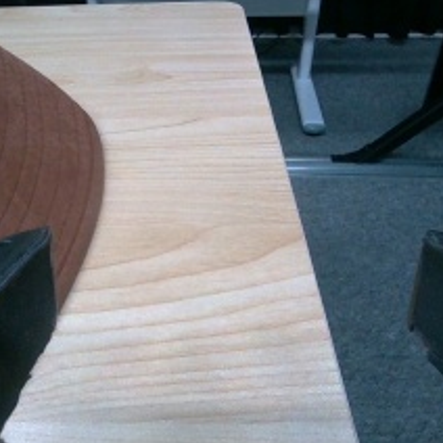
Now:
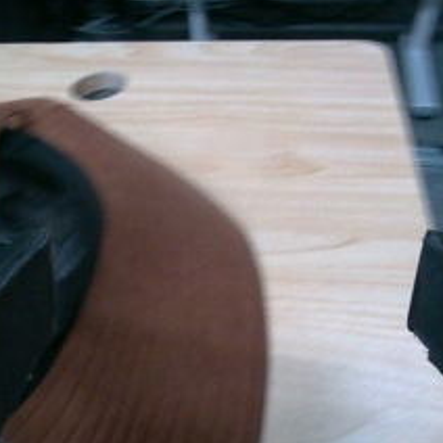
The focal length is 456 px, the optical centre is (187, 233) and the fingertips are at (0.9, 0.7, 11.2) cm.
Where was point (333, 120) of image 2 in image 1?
[189, 47]
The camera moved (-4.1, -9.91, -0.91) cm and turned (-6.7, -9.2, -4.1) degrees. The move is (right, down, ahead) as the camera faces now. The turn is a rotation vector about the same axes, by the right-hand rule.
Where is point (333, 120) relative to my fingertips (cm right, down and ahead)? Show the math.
Match in image 1: (189, 47)
Lens distortion: small
With the camera's turn undone = (189, 47) rotated by (6.7, 9.2, 4.1) degrees = (282, -19)
Disparity in y = -19 - 120 = -139 px
Pixels from centre = -19 - 233 = -252 px
Depth = (focal length * move down - pixels from centre * move ahead) / disparity = (456 * (-9.91) - (-252) * (-0.91)) / (-139) = (-4518.96 - 229.32) / (-139) = -4748.28 / (-139) = 34.2 cm
Right of the camera = (x - centre x) * depth / focal length = (333 - 187) * 34.2 / 456 = 11.0 cm
Down from the camera = (y - centre y) * depth / focal length = (120 - 233) * 34.2 / 456 = -8.5 cm
From the fingertips = (right, down, depth) - fingertips = (11.0, -8.5, 34.2) - (0.9, 0.7, 11.2) = (10.1, -9.2, 23.0) cm
Would the fingertips close on that exact spot? no
